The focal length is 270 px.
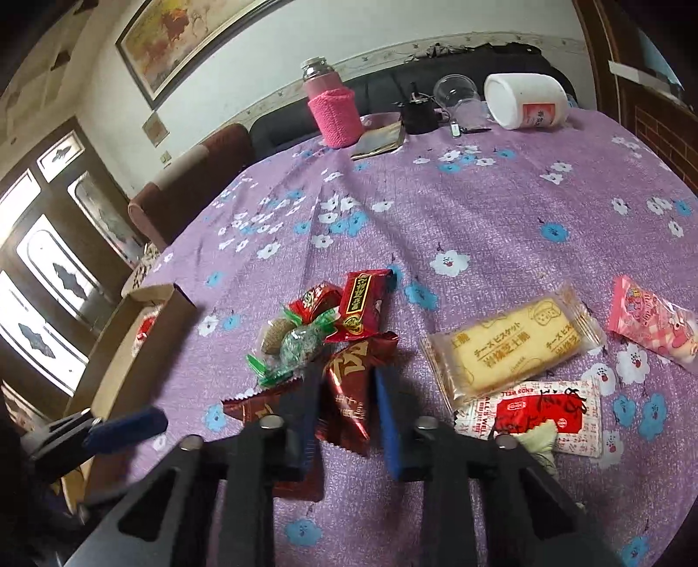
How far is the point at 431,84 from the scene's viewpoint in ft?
2.959

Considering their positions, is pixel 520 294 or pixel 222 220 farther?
pixel 222 220

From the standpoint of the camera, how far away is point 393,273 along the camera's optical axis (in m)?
0.180

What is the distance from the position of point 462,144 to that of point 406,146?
0.087 metres

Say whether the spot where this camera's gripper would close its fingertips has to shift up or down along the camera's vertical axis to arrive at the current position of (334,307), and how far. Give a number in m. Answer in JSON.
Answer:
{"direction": "up", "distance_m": 0.032}

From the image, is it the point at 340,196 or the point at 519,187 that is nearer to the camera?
the point at 519,187

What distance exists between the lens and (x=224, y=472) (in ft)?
0.202

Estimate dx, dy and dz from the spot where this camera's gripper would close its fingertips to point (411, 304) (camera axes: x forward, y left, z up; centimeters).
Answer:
(2.9, -3.9, 3.4)

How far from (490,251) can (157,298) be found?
380 mm

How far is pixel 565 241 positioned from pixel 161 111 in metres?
2.670

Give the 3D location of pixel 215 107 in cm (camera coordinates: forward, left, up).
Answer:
(141.9, 95.8, 142.9)

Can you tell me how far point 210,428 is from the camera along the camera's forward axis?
0.159m

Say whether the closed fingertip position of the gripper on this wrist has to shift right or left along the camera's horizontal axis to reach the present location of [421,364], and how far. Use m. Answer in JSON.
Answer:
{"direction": "right", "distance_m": 0.040}

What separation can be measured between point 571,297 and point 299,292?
0.626 ft

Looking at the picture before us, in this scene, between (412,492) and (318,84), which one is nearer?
(412,492)

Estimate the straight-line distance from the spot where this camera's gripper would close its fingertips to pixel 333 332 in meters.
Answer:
0.034

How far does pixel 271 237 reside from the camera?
0.288m

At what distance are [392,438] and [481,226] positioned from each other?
6.63 inches

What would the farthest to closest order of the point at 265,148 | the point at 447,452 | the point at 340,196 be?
the point at 265,148 → the point at 340,196 → the point at 447,452

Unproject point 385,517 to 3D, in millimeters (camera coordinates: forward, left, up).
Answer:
(90, -18, -97)

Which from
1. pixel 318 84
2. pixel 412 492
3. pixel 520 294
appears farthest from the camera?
pixel 318 84

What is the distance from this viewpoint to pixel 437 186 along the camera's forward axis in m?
0.232

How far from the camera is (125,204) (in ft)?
7.468

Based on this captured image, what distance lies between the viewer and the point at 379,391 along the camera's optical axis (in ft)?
0.335

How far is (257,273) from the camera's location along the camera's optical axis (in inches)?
9.96

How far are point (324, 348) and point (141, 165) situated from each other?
318.8 cm

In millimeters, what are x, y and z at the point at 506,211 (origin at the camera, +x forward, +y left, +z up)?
(177, -128, 71)
